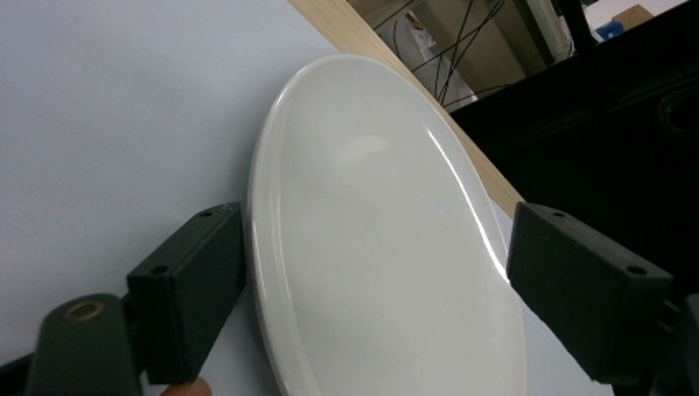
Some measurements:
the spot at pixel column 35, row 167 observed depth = 7.9 cm
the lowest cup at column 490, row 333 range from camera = not visible
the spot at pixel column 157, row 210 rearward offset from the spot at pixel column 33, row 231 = 2.2 cm
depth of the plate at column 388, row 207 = 18.4 cm
